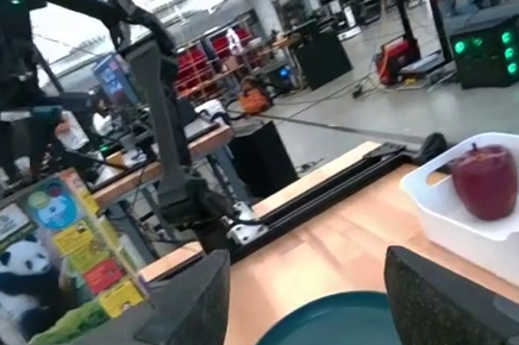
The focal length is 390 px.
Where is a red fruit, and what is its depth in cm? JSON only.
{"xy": [487, 181], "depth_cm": 42.8}
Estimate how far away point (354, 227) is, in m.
0.590
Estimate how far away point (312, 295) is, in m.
0.493
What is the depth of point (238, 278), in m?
0.611
